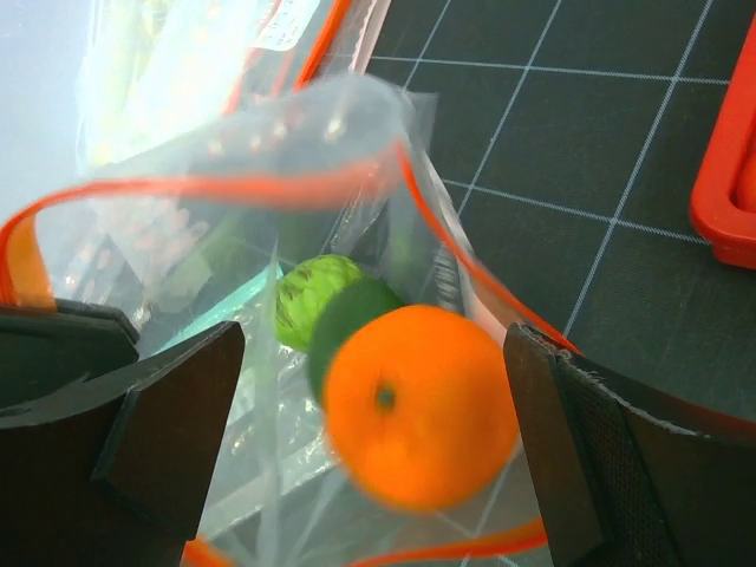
[INFO] the bag at [279, 502] distance along gripper axis (m): 0.010
[INFO] depth at the red tray at [723, 200] (m): 0.200
[INFO] the red tray at [723, 200] horizontal side vs hand: right
[INFO] the bag at [279, 502] side-to-side offset (m; use signs: + is left): 0.071
